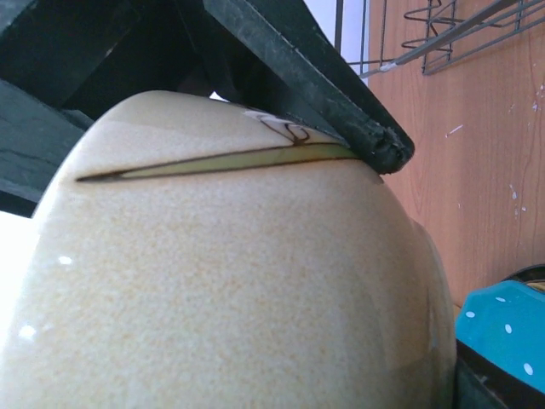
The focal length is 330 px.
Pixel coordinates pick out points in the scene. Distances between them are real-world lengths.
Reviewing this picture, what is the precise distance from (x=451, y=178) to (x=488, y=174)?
2.39 inches

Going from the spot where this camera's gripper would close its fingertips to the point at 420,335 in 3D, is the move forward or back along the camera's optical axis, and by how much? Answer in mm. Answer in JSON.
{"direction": "back", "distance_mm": 32}

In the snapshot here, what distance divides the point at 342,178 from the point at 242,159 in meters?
0.021

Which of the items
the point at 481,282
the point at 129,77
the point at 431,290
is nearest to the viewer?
the point at 431,290

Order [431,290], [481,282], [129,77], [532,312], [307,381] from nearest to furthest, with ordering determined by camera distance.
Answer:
1. [307,381]
2. [431,290]
3. [129,77]
4. [532,312]
5. [481,282]

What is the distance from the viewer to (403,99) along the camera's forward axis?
0.530 metres

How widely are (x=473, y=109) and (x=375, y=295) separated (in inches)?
15.70

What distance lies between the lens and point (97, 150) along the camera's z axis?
61 mm

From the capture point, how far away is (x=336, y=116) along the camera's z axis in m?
0.078

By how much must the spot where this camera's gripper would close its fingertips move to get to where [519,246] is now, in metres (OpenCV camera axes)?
(0.237, 0.004, 0.219)

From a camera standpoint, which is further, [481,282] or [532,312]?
[481,282]

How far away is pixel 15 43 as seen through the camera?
65 mm

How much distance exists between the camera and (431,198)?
1.494 feet

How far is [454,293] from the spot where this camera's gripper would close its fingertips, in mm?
392

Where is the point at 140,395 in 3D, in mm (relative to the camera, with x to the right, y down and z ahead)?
(-18, 26, 46)

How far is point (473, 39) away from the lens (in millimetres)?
374

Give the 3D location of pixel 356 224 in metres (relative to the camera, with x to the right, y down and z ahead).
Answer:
(0.017, 0.004, 0.065)

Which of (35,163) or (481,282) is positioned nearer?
(35,163)

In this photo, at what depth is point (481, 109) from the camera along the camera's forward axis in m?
0.362

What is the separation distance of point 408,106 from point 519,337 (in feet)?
1.204

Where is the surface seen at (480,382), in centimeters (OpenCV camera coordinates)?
(3.9, 3.3, 6.1)

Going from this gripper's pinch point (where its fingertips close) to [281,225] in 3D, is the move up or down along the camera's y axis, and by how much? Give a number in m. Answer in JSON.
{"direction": "up", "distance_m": 0.031}

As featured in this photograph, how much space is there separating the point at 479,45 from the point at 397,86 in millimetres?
186

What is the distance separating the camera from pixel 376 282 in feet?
0.201

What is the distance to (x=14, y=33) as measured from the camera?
64mm

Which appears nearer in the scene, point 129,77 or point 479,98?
point 129,77

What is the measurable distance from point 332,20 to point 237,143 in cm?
70.5
